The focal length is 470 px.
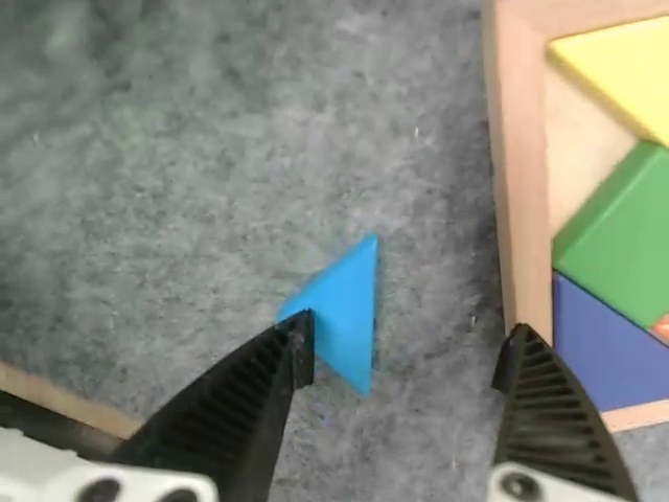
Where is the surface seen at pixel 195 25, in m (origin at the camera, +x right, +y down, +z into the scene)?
(-0.028, -0.046, 0.100)

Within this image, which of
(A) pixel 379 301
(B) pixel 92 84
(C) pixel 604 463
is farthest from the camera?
(A) pixel 379 301

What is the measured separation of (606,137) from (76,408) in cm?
15.5

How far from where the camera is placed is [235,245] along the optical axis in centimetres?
12.0

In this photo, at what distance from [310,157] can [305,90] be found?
0.015 meters

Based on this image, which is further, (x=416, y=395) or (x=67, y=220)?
(x=416, y=395)

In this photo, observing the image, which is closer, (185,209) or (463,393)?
(185,209)

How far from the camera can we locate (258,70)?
0.342ft

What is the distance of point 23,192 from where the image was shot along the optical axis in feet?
0.365

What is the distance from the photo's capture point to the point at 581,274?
0.117 meters

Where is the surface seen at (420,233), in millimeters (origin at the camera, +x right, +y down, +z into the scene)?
(24, -3, 122)

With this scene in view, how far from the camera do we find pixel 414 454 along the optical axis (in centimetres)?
15.0

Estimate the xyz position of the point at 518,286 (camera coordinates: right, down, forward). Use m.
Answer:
(0.047, 0.010, 0.118)

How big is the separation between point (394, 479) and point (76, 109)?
5.45 inches

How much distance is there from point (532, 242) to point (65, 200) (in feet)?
0.365

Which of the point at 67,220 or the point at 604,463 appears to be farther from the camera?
the point at 67,220

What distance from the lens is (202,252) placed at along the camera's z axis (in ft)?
0.392

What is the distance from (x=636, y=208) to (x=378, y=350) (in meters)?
0.073

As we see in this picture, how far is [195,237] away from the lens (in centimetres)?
11.8

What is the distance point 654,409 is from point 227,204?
13.6 cm

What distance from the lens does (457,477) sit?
0.156 meters

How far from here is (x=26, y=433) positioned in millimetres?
135

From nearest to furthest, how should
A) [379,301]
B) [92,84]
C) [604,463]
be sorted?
1. [604,463]
2. [92,84]
3. [379,301]
